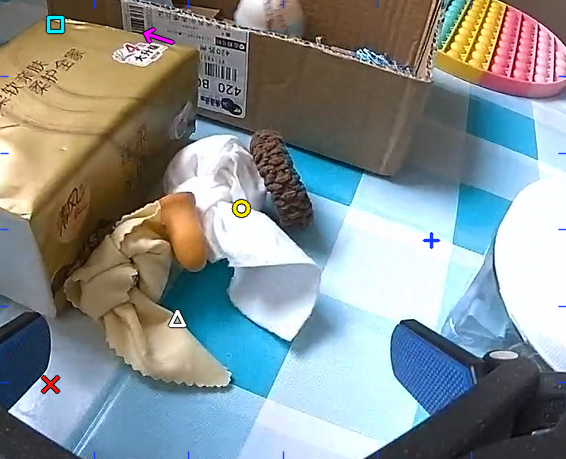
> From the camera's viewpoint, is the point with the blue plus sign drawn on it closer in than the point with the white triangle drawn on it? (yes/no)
No
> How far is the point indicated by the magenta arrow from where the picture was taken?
26.5 centimetres
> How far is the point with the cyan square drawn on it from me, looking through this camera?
24.3 centimetres
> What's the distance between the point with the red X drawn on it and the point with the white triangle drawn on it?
5.5 centimetres
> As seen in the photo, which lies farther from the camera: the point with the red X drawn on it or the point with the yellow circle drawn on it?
The point with the yellow circle drawn on it
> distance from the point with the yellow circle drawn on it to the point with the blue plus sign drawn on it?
10.6 centimetres
